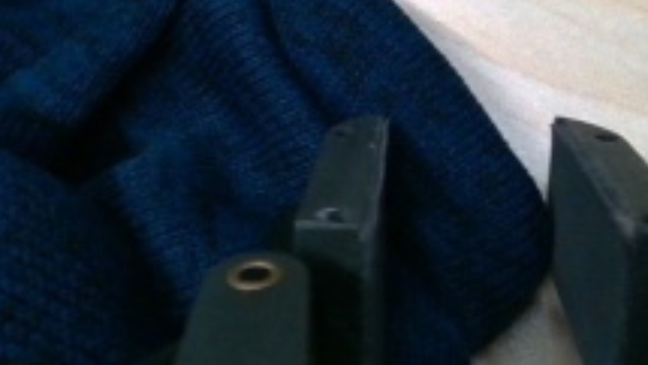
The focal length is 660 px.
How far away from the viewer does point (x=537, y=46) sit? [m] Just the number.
0.12
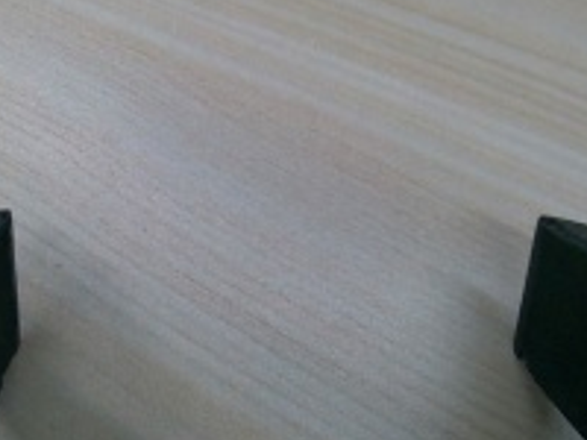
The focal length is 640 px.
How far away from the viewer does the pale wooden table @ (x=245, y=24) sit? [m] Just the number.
0.14
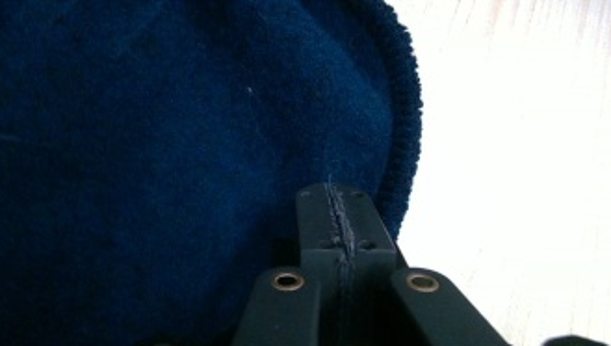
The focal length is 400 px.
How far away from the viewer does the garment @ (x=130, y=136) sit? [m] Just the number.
0.09
